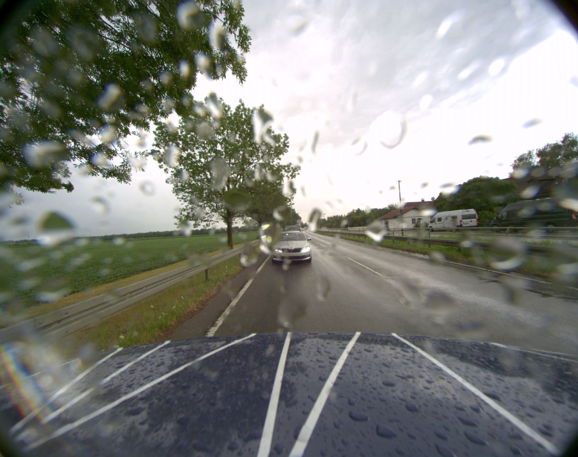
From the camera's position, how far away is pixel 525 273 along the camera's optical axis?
5956 millimetres

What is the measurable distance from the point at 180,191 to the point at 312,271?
49.5 feet

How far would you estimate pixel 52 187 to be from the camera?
4.77 meters

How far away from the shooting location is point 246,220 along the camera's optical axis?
42.2 m

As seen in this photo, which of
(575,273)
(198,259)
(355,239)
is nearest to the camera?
(575,273)

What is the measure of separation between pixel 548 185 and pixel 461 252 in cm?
3203

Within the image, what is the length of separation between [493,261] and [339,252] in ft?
22.5

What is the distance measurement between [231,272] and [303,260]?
3096 mm

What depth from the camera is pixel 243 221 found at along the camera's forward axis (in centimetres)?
4307

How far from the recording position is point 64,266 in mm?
20136

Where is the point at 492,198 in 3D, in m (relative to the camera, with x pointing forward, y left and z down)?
(25.10, -25.09, -4.01)

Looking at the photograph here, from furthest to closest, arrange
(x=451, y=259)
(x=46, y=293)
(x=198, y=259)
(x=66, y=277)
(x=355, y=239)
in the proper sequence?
(x=355, y=239), (x=198, y=259), (x=66, y=277), (x=46, y=293), (x=451, y=259)

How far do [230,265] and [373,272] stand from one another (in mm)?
6216

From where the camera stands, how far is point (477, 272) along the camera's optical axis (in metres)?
6.72

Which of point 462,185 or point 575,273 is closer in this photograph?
point 575,273

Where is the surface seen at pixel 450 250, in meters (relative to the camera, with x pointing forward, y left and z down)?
(10.05, -7.95, 1.00)

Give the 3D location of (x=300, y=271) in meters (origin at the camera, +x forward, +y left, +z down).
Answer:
(7.86, -0.42, 1.57)

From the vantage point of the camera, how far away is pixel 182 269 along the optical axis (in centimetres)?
1474

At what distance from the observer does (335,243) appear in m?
19.9

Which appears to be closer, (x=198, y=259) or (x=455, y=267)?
(x=455, y=267)

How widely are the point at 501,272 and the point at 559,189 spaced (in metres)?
32.6

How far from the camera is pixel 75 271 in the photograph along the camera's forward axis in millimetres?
16603

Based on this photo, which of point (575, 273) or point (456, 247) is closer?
point (575, 273)
